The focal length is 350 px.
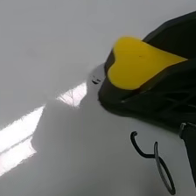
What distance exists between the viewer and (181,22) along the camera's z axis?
0.568 feet

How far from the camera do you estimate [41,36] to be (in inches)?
7.89

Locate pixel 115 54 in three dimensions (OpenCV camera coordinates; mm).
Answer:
(8, -21, 173)

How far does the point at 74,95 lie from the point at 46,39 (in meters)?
0.039

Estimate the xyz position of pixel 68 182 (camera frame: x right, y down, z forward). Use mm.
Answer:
(-14, 41, 164)

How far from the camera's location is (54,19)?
0.689 ft

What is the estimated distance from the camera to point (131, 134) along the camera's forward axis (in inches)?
7.40

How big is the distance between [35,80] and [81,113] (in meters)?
0.031

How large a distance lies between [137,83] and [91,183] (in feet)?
0.174

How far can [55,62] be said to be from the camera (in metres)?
0.196

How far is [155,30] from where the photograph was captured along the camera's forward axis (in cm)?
18.4

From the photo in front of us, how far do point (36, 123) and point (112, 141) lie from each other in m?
0.041

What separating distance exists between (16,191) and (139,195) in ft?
0.199

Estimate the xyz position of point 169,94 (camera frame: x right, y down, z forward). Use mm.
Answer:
(30, -1, 155)

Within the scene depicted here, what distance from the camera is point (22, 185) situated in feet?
0.508

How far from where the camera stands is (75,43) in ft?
0.684

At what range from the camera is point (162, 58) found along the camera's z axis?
17.3cm

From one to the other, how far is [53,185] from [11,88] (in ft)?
0.180
